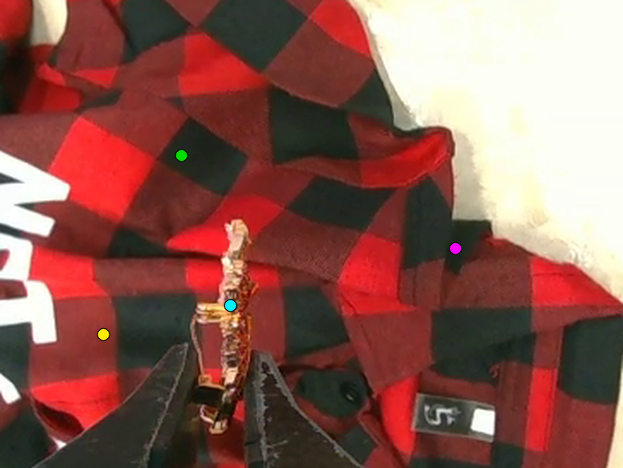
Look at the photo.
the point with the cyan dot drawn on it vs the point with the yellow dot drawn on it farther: the point with the yellow dot drawn on it
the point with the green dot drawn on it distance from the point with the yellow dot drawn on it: 3.4 in
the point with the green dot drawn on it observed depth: 11.4 in
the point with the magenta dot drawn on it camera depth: 10.7 in
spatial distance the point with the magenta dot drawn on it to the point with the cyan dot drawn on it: 6.4 in
